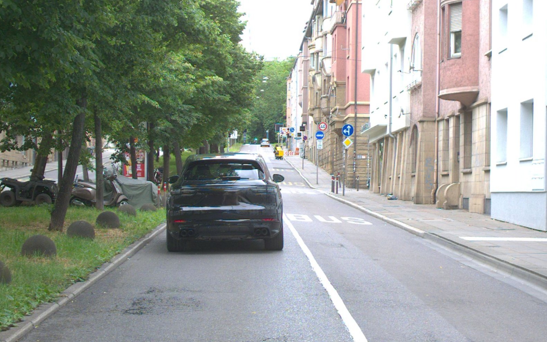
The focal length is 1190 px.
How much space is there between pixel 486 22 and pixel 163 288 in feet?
80.1

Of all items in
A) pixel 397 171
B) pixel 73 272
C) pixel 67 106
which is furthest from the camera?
pixel 397 171

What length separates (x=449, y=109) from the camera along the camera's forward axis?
44.5 metres

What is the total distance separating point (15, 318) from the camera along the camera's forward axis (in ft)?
34.6

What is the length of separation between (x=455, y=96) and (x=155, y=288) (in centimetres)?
2479

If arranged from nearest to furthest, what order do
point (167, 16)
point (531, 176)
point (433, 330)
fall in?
1. point (433, 330)
2. point (167, 16)
3. point (531, 176)

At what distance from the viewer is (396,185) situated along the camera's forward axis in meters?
54.5

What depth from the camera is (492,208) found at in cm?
3539

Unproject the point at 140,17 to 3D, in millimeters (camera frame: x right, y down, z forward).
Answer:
(-2387, -2746, 21418)

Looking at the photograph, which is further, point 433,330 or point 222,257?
point 222,257

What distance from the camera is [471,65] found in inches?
1461

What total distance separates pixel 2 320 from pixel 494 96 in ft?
89.8

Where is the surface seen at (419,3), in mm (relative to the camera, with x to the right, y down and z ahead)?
(5915, -6738, 48144)

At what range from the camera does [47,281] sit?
13.2 m

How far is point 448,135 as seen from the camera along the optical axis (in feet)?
146

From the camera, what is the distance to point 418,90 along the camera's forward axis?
47840 mm

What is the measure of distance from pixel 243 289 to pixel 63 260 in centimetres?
316

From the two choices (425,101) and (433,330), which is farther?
(425,101)

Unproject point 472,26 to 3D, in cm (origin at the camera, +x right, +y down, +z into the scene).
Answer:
(623, -447, 3724)

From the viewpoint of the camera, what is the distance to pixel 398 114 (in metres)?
54.9

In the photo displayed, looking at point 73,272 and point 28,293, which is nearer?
point 28,293

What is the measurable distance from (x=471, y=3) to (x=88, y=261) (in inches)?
924

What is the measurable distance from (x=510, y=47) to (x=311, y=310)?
20773 millimetres
